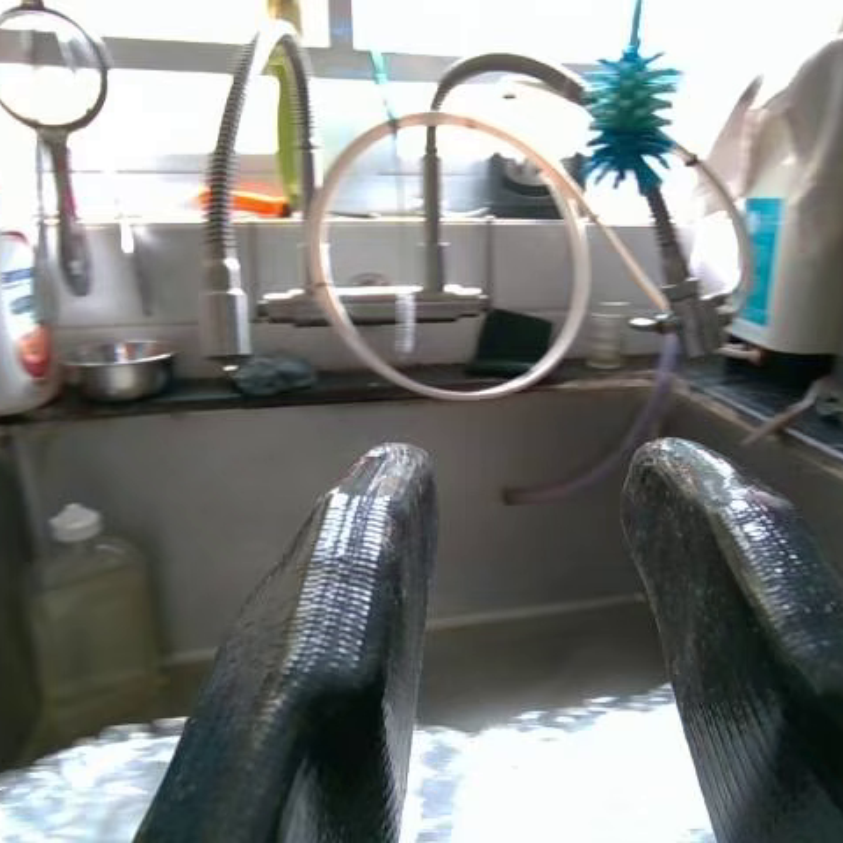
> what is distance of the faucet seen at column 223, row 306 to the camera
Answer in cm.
Around 36.0 cm.
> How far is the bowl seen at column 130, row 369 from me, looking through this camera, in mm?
About 519 mm from the camera.
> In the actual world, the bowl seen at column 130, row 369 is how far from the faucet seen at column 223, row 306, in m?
Roughly 0.207 m in a straight line.
